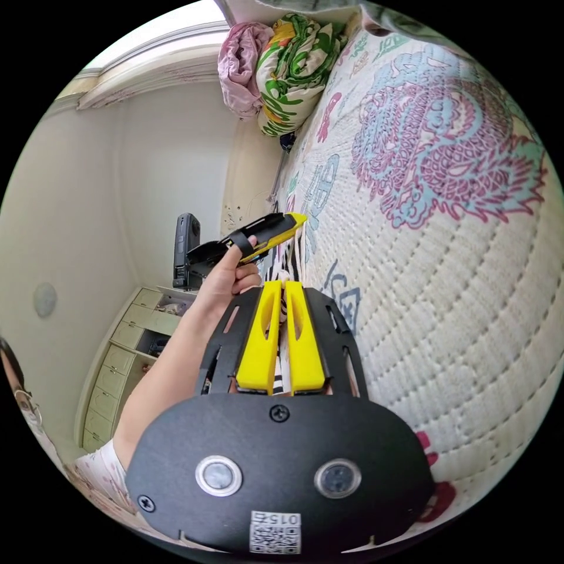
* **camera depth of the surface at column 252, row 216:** 191.9 cm
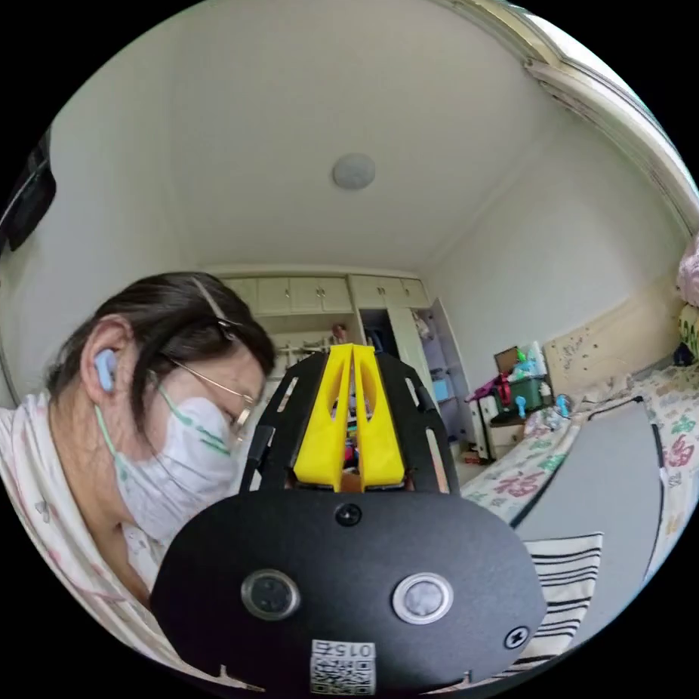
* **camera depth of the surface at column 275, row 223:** 222.2 cm
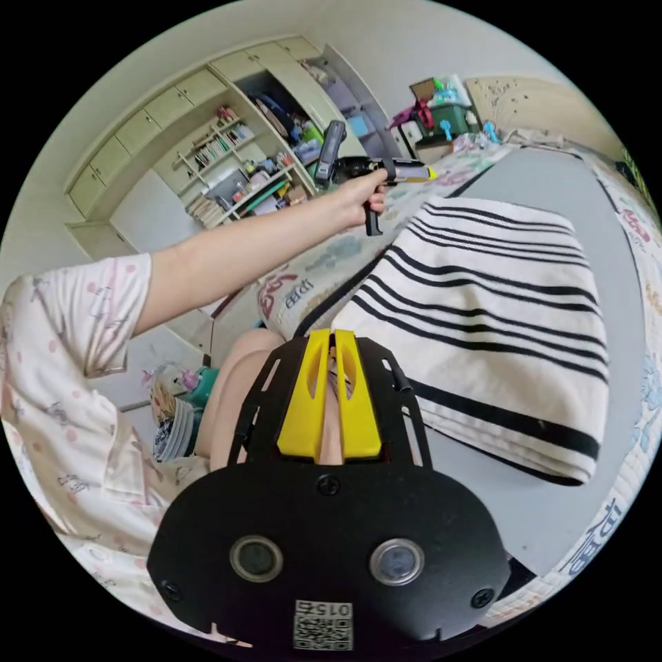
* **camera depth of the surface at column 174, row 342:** 142.4 cm
